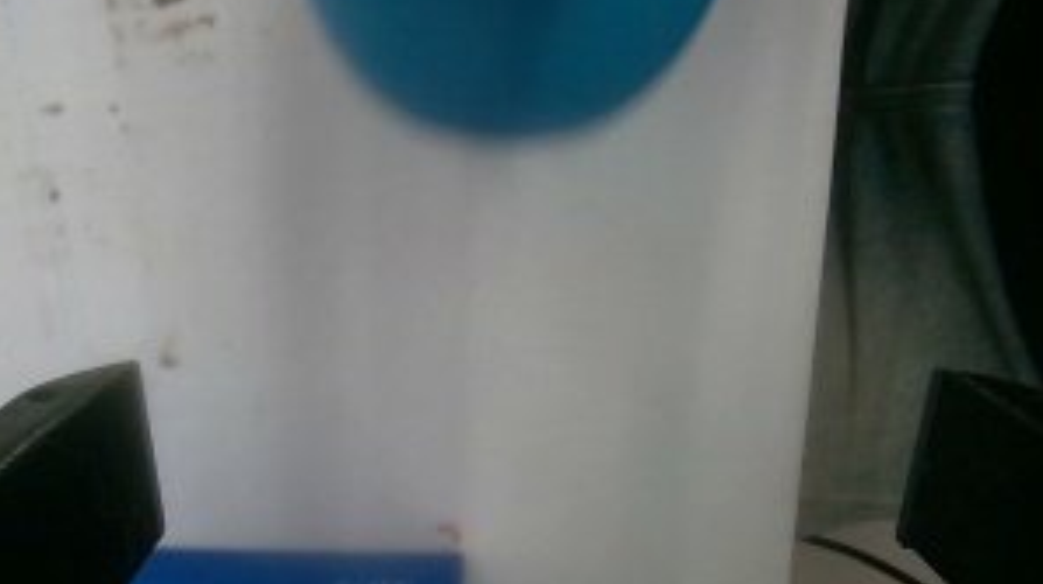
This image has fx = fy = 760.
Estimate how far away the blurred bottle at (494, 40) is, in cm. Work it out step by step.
Physical span ~ 12.6 cm
Endpoints: (334, 40), (687, 40)
Span in the image = 687 - 334 = 353 px
Depth = focal length * physical span / span in the image = 760 * 12.6 / 353 = 27.1 cm
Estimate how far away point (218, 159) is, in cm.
28.6
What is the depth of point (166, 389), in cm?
31.2
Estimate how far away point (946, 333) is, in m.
0.386
